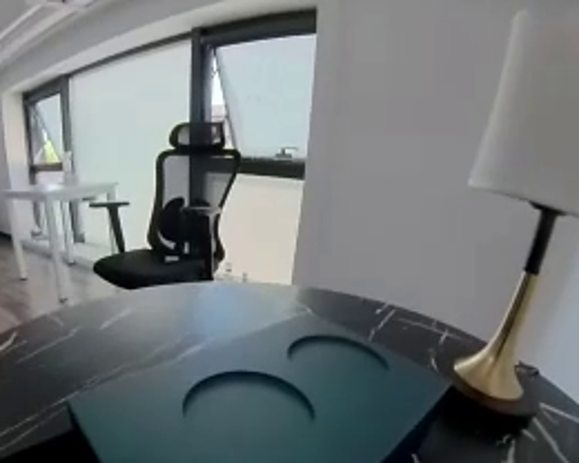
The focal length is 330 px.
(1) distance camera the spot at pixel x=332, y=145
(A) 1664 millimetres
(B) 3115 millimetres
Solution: (A) 1664 millimetres
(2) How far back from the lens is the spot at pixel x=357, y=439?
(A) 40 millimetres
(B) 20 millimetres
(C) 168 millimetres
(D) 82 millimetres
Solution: (C) 168 millimetres
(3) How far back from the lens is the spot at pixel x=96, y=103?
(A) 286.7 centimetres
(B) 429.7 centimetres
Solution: (A) 286.7 centimetres
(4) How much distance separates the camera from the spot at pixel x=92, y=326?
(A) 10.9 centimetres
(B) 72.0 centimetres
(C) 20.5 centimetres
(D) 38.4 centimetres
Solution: (D) 38.4 centimetres
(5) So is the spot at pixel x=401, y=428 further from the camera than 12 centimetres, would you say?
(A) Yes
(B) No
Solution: (A) Yes
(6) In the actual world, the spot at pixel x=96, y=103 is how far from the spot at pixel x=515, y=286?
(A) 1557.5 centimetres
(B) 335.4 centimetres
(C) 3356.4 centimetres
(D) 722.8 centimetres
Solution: (B) 335.4 centimetres
